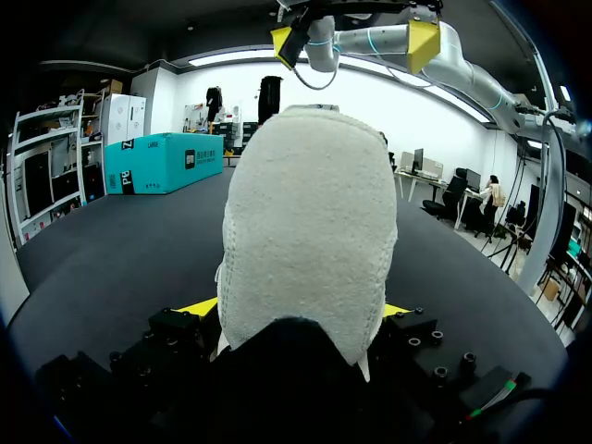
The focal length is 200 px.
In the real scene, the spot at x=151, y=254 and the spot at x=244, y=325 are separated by 18.4 cm, point to point.
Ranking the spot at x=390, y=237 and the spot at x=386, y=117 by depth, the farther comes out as the spot at x=386, y=117.
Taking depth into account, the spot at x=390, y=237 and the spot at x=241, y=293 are 5.7 cm apart.
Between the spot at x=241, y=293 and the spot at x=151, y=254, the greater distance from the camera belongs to the spot at x=151, y=254.
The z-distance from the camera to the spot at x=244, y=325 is 6.6 cm.
